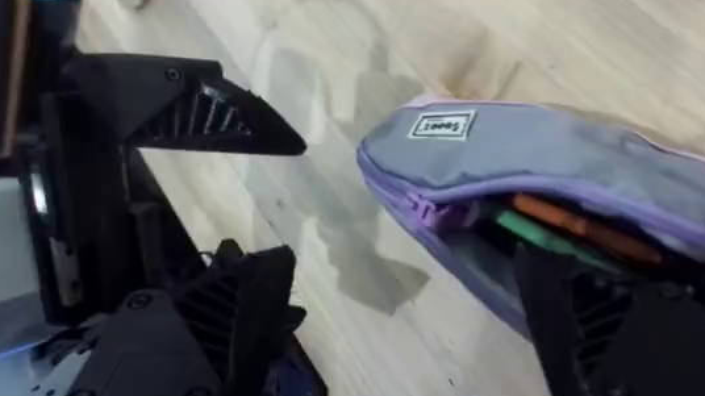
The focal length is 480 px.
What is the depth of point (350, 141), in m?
0.393
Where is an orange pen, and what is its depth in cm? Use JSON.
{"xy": [534, 207], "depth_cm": 25.6}
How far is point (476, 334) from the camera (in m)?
0.343
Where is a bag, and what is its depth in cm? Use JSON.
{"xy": [455, 153], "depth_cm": 24.5}
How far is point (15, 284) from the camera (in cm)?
23.3
